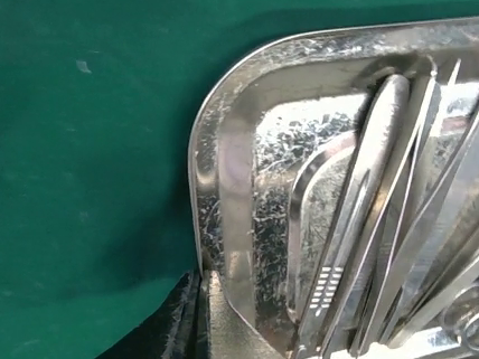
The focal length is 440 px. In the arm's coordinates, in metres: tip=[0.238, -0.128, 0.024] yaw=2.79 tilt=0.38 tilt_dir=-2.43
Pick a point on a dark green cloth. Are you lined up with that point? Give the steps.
Dark green cloth: at (41, 66)
Going straight down, the gripper lands at: (198, 258)
Error right in the image ≈ -0.041 m
Error up in the image ≈ 0.068 m
Image right, in the arm's axes = (cos(yaw), sin(yaw)) = (cos(2.79), sin(2.79)) = (-0.939, 0.344)
Image up, in the arm's axes = (-sin(yaw), cos(yaw)) = (-0.344, -0.939)
Move = error right × image right + error up × image up = -0.041 × (-0.939, 0.344) + 0.068 × (-0.344, -0.939) = (0.015, -0.078) m
Target = tip + move = (0.238, -0.128) + (0.015, -0.078) = (0.253, -0.206) m
Length of the move = √(0.015² + (-0.078)²) = 0.079 m
Lined up (within 0.02 m)? 0.079 ≥ 0.02, so no
